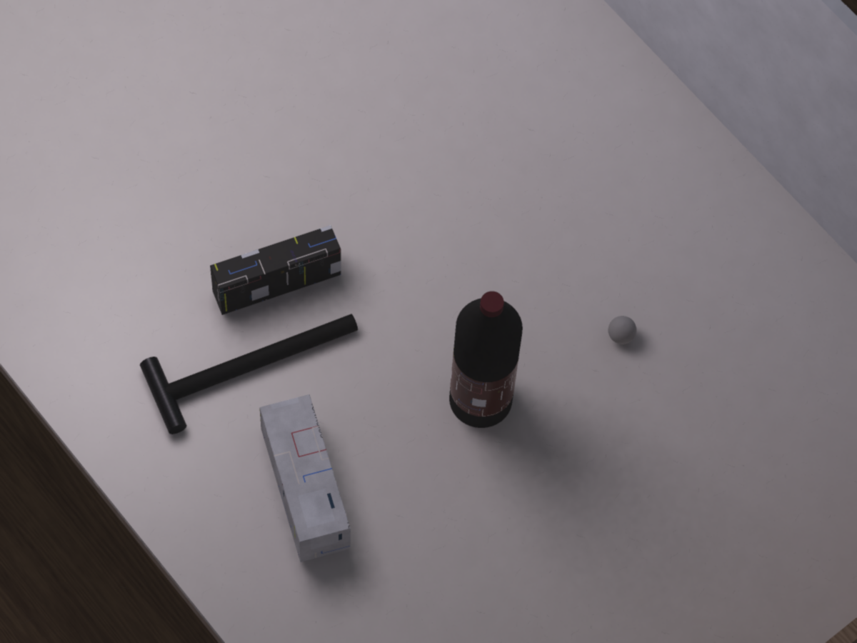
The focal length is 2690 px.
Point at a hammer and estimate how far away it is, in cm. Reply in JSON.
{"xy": [233, 368], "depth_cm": 371.4}
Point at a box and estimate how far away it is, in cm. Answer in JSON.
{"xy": [305, 478], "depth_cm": 359.2}
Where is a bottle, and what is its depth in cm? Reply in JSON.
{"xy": [485, 361], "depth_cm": 351.3}
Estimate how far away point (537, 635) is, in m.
3.59
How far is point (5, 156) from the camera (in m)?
3.87
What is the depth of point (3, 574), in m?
4.50
